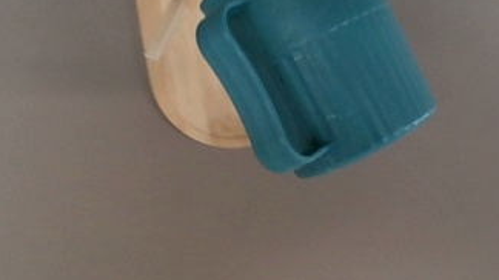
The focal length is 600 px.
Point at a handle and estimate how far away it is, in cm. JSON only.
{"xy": [219, 45], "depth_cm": 23.9}
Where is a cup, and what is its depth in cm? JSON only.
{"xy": [302, 37], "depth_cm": 24.9}
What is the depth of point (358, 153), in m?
0.26
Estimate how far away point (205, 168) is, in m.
0.54
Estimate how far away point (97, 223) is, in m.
0.54
